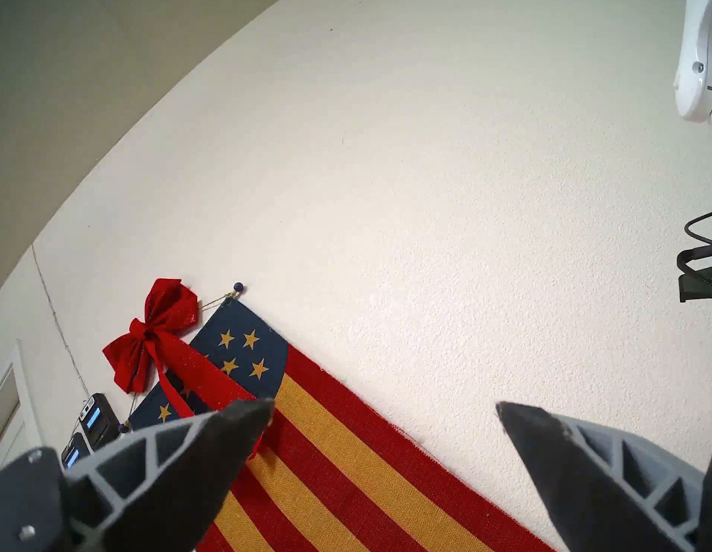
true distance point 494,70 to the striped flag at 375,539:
98 centimetres
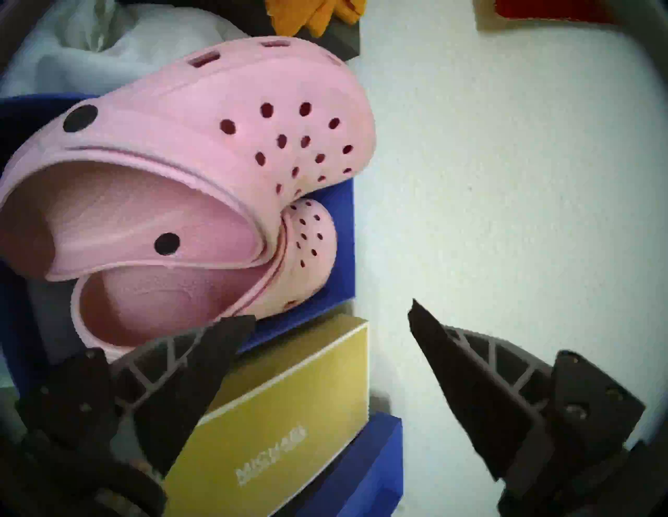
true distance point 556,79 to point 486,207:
14 centimetres
